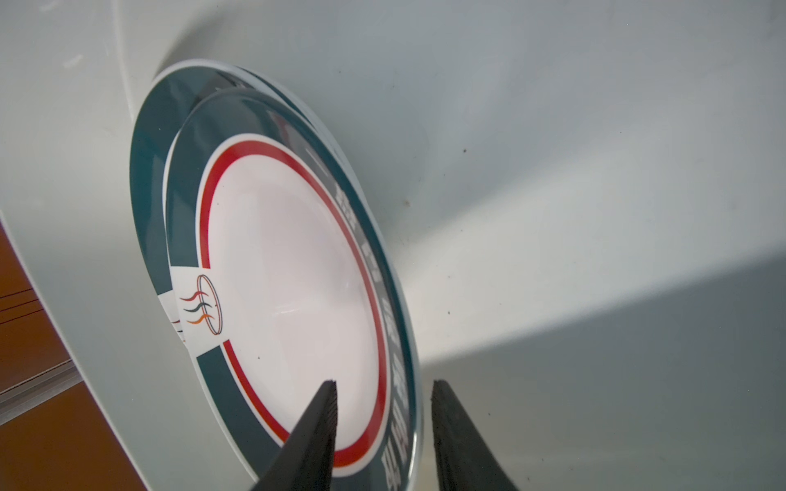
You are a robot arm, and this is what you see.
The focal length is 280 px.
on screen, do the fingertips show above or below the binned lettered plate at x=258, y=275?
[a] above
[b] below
[b]
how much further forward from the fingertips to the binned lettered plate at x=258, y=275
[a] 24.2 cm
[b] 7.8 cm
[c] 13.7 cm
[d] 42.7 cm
[b]
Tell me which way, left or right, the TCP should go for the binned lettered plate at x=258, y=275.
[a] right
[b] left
[b]
